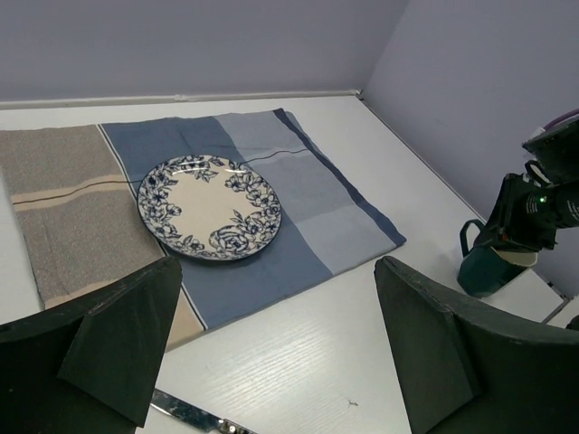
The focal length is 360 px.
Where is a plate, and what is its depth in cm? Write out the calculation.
Location: (205, 205)
Edges: (138, 207), (280, 207)
Span in the image = 280 − 138 = 142 px
Actual span ≈ 21.3 cm
Depth = focal length × actual span ÷ span in the image = 360 × 21.3 ÷ 142 = 54.0 cm
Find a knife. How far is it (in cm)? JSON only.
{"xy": [167, 404], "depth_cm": 36.3}
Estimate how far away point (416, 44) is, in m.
0.88
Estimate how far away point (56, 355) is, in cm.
7.2
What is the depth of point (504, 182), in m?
0.51
